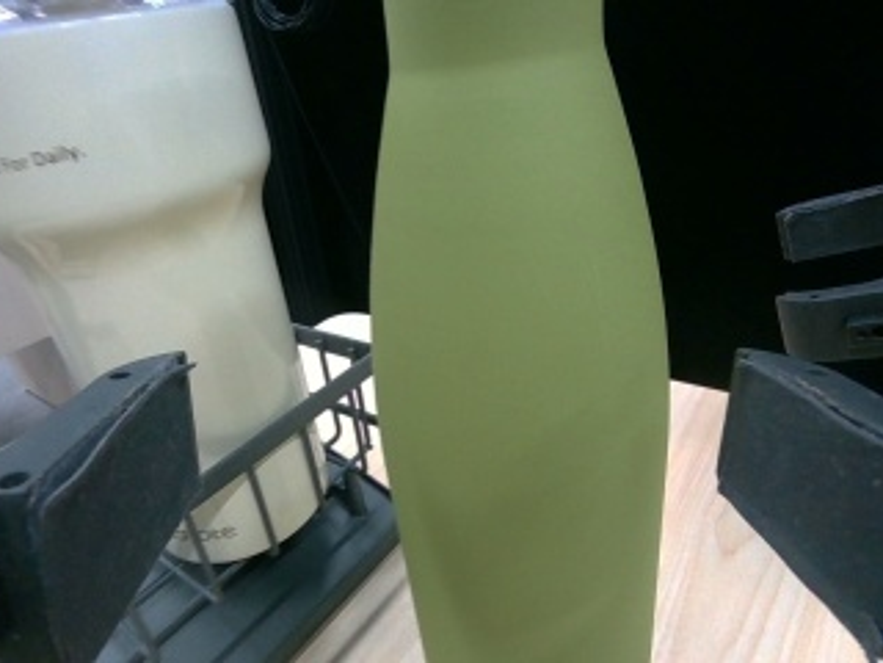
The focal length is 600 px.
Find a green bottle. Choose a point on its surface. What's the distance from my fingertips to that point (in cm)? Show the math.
Where the fingertips would meet: pixel (461, 371), depth ≈ 11.4 cm
Green bottle: pixel (517, 360), depth ≈ 11.1 cm
Ahead = object depth - fingertip depth = 11.1 - 11.4 = -0.3 cm
Right of the fingertips ≈ 1.0 cm
Down from the fingertips ≈ -0.2 cm
Distance = sqrt(ahead^2 + right^2 + down^2) = sqrt((-0.3)^2 + 1.0^2 + (-0.2)^2) = 1.1 cm
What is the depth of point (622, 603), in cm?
14.2
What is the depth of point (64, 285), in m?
0.181
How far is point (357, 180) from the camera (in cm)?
137.7
